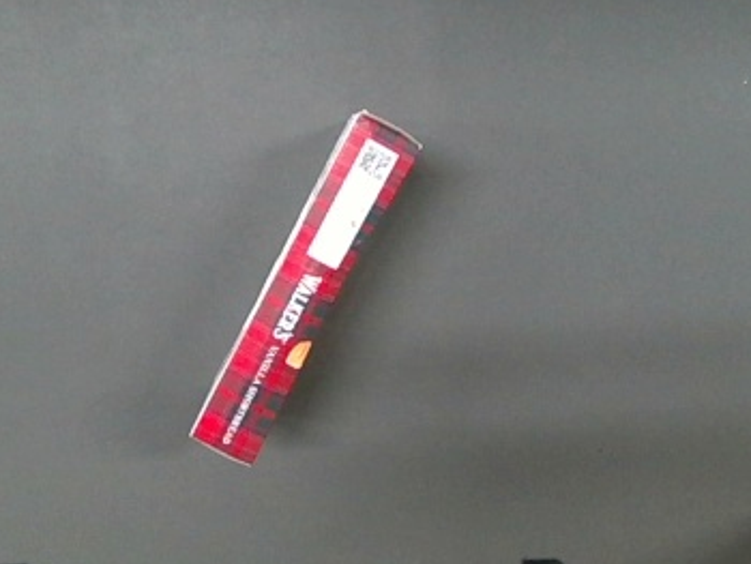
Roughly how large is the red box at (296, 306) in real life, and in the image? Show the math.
Actual size ≈ 22.1 cm
Edge pixels: (221, 454), (390, 124)
Apparent size = √((390 - 221)² + (454 - 124)²) = 371 px
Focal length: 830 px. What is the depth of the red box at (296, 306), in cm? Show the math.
Distance = focal length · actual size / apparent size = 830 · 22.1 / 371 = 49.4 cm
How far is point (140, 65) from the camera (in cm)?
52.9
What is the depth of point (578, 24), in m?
0.529
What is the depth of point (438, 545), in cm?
58.4
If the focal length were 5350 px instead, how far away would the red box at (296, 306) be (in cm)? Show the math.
Distance = focal length · actual size / apparent size = 5350 · 22.1 / 371 = 318.7 cm
